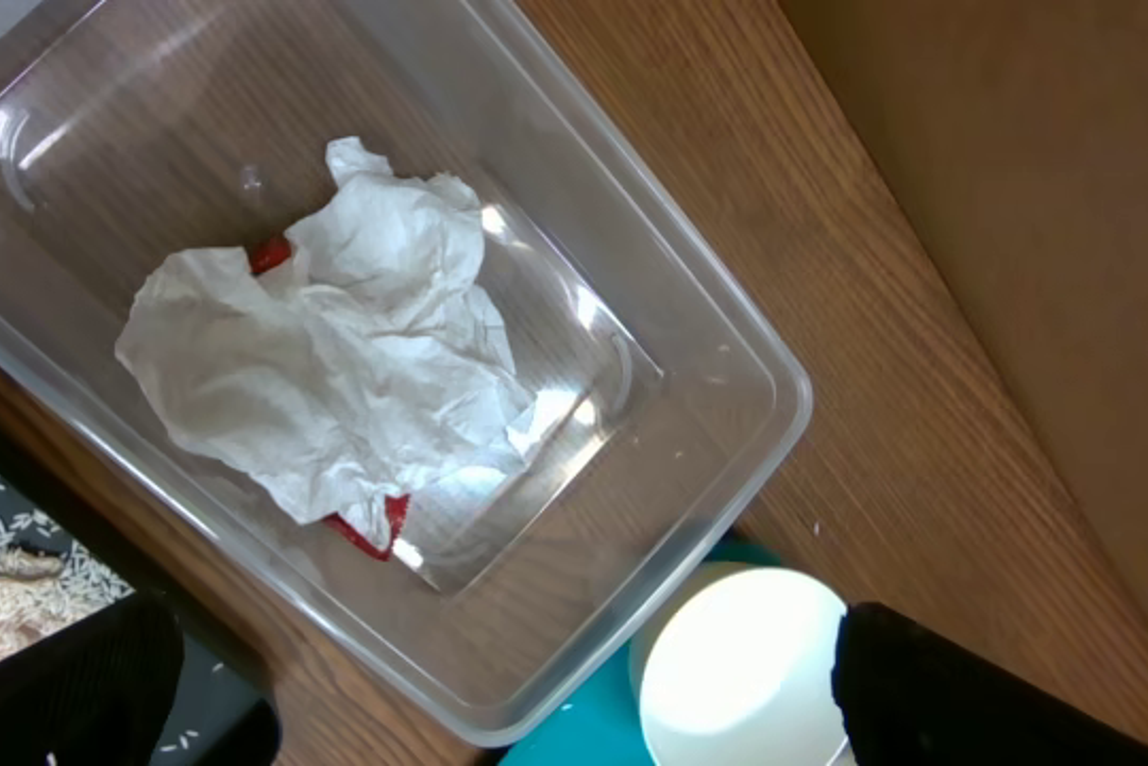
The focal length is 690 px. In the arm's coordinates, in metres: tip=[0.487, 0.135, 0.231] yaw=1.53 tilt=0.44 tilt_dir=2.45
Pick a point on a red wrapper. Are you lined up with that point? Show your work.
Red wrapper: at (396, 513)
Where the gripper would land: (381, 425)
Gap right in the picture ≈ 0.007 m
Gap up in the picture ≈ -0.038 m
Picture right, in the arm's axes = (cos(yaw), sin(yaw)) = (cos(1.53), sin(1.53)) = (0.041, 0.999)
Picture up, in the arm's axes = (-sin(yaw), cos(yaw)) = (-0.999, 0.041)
Move = gap right · picture right + gap up · picture up = 0.007 · (0.041, 0.999) + (-0.038) · (-0.999, 0.041) = (0.038, 0.005) m
Target = tip + move = (0.487, 0.135) + (0.038, 0.005) = (0.525, 0.140) m
Distance to move = √(0.038² + 0.005²) = 0.038 m
Lined up (within 0.02 m)? 0.038 ≥ 0.02, so no
